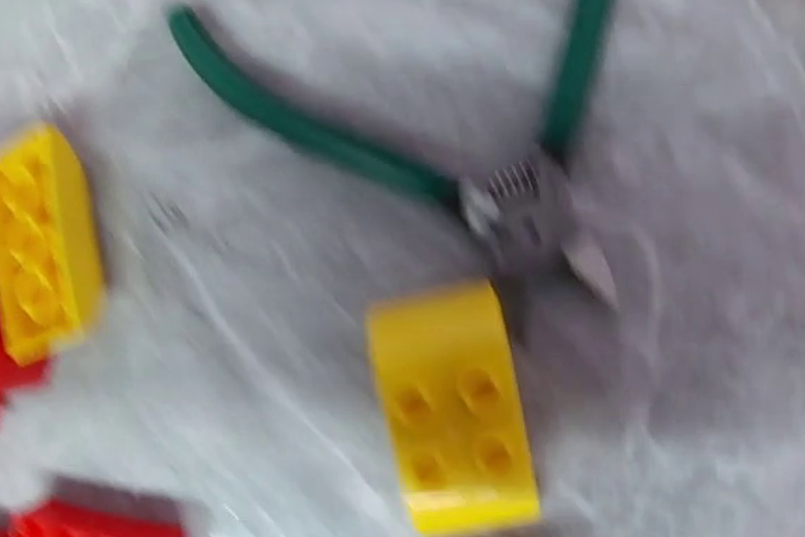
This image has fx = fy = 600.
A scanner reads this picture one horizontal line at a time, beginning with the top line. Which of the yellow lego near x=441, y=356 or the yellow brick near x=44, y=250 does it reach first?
The yellow brick
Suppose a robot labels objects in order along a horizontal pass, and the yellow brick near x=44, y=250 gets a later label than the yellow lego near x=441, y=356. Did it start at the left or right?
Right
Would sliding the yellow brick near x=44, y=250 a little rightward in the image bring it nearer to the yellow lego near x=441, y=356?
Yes
